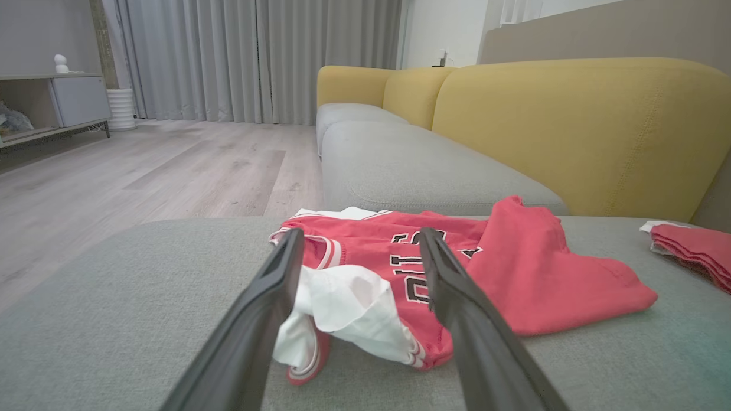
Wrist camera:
Query: depth check: the yellow backrest at pixel (573, 126) beyond the point at (317, 232)? Answer yes or no.
Result: yes
Query: Say the depth of the point at (422, 56). I need it in inches.
Result: 104.6 inches
Query: What's the depth of the point at (425, 218) in this frame? I need it in inches.
Result: 15.0 inches
Query: Give me the depth of the point at (617, 314). I need it in inches.
Result: 9.8 inches
